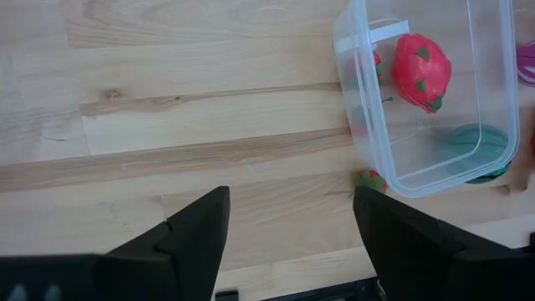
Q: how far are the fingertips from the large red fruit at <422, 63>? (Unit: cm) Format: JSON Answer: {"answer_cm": 20}
